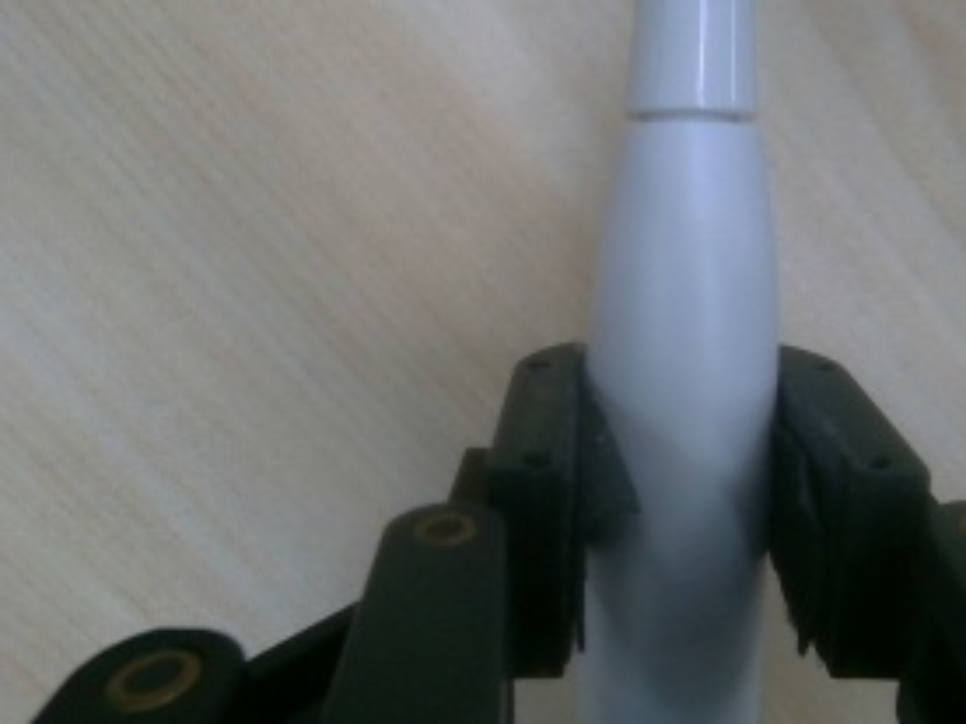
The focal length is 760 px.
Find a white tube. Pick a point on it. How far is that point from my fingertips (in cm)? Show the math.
Where the fingertips would meet: pixel (660, 397), depth ~ 11.2 cm
White tube: pixel (684, 393), depth ~ 8.4 cm
Ahead = object depth - fingertip depth = 8.4 - 11.2 = -2.8 cm
Right of the fingertips ~ 0.0 cm
Down from the fingertips ~ -0.2 cm
Distance = sqrt(ahead**2 + right**2 + down**2) = sqrt((-2.8)**2 + 0.0**2 + (-0.2)**2) = 2.8 cm
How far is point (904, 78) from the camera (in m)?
0.13
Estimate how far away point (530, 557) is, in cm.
7.3
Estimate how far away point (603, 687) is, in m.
0.09
